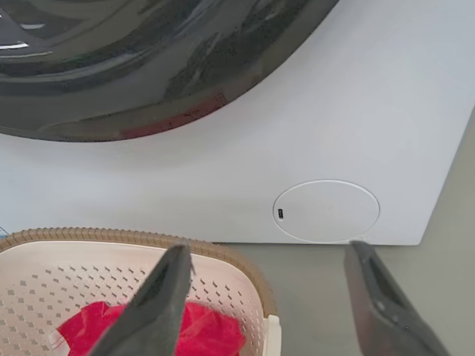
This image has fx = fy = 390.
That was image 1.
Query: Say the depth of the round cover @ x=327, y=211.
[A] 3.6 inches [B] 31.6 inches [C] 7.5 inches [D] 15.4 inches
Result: D
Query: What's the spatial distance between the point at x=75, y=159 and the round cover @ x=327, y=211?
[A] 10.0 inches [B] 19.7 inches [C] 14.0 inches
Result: A
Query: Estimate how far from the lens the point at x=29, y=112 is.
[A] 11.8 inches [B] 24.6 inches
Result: A
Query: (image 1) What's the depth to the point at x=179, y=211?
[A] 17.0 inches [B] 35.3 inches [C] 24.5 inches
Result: A
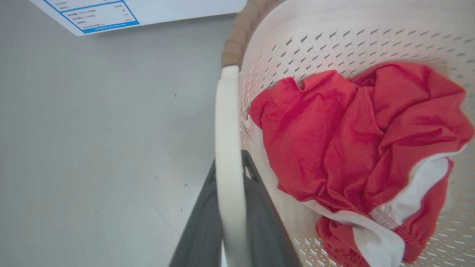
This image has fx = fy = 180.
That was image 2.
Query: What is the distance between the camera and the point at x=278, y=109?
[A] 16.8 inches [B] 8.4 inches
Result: B
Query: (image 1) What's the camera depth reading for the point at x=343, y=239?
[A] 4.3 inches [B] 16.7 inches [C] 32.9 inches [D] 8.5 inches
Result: B
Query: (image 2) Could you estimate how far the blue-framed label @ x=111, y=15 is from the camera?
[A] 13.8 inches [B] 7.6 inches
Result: B
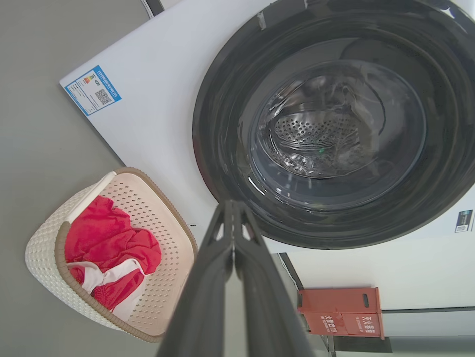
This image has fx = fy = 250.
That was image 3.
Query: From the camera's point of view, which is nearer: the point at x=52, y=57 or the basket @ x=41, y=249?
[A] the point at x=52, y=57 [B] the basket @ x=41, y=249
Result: B
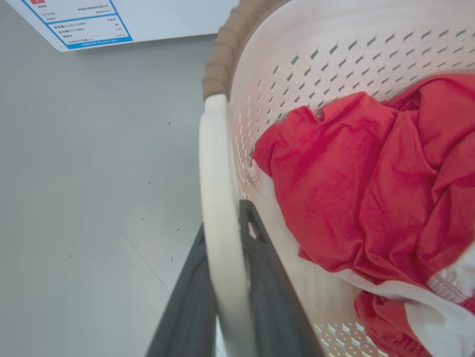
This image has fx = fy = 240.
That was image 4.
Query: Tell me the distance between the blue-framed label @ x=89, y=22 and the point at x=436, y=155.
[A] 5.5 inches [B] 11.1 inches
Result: B
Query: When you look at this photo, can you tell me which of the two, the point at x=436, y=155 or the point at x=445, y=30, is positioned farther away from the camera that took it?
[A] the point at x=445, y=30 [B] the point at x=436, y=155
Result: B
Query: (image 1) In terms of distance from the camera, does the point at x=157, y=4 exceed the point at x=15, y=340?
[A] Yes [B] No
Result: B
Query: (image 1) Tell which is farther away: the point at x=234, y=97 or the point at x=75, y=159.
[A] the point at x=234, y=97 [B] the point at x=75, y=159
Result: B
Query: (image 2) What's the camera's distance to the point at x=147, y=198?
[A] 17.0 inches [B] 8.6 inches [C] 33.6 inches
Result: B
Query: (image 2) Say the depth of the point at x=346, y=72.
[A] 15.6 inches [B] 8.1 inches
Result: B
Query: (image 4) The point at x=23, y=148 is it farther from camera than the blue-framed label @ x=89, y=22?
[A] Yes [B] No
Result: A
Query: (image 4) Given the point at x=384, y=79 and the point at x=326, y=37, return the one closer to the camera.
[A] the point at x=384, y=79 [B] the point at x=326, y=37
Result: B
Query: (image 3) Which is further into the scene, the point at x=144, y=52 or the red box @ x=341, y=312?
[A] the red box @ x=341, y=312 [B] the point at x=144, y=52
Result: A
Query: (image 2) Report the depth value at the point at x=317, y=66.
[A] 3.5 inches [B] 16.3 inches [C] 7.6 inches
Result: C
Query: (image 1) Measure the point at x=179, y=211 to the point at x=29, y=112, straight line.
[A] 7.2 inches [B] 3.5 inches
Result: A
